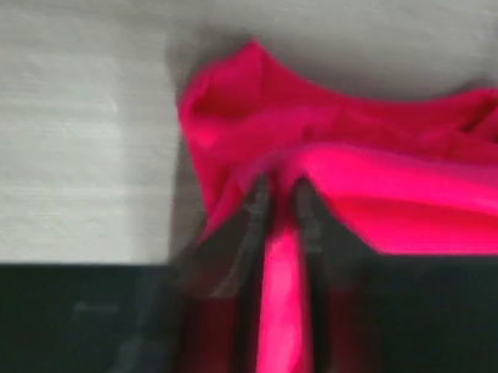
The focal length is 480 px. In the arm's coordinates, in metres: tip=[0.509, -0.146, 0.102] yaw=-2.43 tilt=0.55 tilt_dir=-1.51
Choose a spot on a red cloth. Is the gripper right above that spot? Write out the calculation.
Red cloth: pixel (441, 174)
Spot straight below the gripper: (225, 93)
Error right in the image ~ 0.074 m
Error up in the image ~ -0.023 m
Image right, in the arm's axes = (cos(yaw), sin(yaw)) = (cos(-2.43), sin(-2.43)) = (-0.757, -0.653)
Image up, in the arm's axes = (-sin(yaw), cos(yaw)) = (0.653, -0.757)
Move = error right * image right + error up * image up = 0.074 * (-0.757, -0.653) + (-0.023) * (0.653, -0.757) = (-0.071, -0.031) m
New position = tip + move = (0.509, -0.146) + (-0.071, -0.031) = (0.438, -0.177) m
Distance to move = sqrt((-0.071)**2 + (-0.031)**2) = 0.077 m
Lined up (within 0.02 m)? 0.077 >= 0.02, so no
